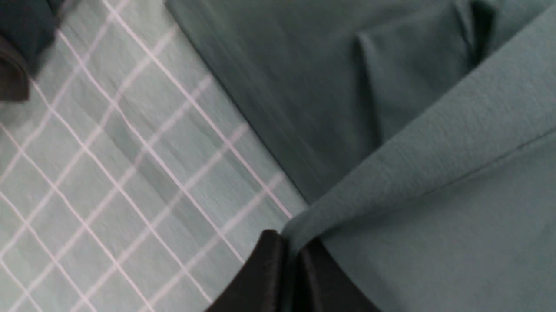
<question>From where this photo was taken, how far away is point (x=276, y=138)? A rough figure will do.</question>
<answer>roughly 26 centimeters</answer>
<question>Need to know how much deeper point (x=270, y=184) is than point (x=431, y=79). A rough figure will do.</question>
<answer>roughly 4 centimeters</answer>
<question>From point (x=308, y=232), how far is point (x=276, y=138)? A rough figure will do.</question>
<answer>roughly 16 centimeters</answer>
